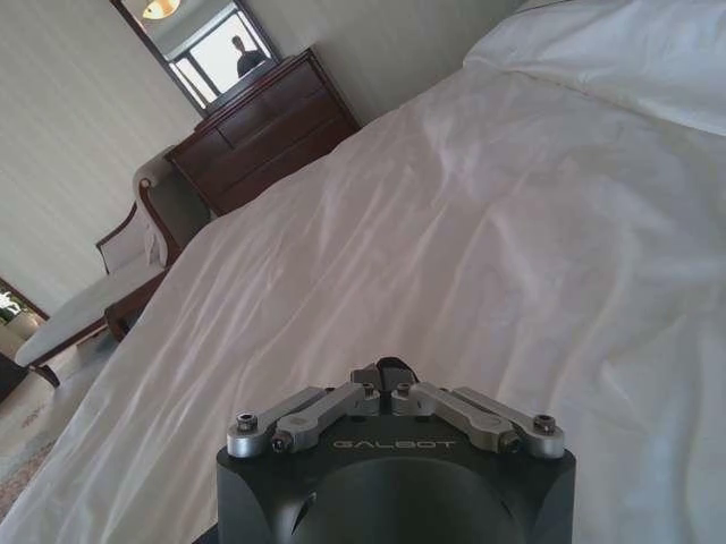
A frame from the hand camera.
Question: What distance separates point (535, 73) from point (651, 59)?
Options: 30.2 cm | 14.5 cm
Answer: 30.2 cm

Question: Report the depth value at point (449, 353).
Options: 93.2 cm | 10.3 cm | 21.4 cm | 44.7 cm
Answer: 44.7 cm

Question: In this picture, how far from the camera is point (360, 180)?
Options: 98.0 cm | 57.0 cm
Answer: 98.0 cm

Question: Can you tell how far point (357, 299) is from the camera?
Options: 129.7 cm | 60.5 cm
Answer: 60.5 cm

